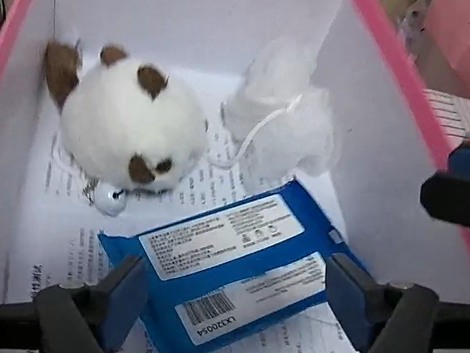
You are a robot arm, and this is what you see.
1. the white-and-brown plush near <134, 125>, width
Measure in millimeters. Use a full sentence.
The breadth of the white-and-brown plush near <134, 125> is about 81 mm.
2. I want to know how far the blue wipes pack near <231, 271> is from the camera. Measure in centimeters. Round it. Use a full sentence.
The blue wipes pack near <231, 271> lies at roughly 23 cm from the camera.
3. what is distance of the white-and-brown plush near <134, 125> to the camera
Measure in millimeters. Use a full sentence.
From the lens, the white-and-brown plush near <134, 125> is about 223 mm away.
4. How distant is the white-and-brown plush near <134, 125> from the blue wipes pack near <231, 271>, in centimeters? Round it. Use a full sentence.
A straight line from the blue wipes pack near <231, 271> to the white-and-brown plush near <134, 125> would be 9 cm long.
